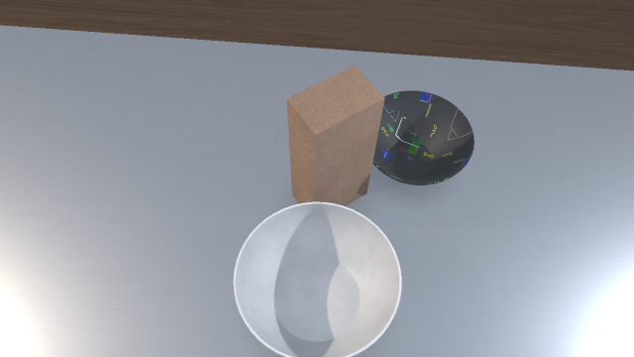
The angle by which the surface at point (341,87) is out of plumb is 90 deg.
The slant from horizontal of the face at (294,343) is 47 deg.
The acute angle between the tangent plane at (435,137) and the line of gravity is 42 deg.
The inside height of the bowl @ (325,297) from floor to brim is 8.4cm.
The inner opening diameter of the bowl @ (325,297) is 20.2cm.
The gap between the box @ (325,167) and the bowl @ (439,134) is 0.9cm.
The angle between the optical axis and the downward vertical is 31 deg.
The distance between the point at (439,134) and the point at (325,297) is 31.9cm.
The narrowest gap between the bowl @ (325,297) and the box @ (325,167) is 0.9cm.
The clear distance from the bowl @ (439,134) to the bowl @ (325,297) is 8.4cm.
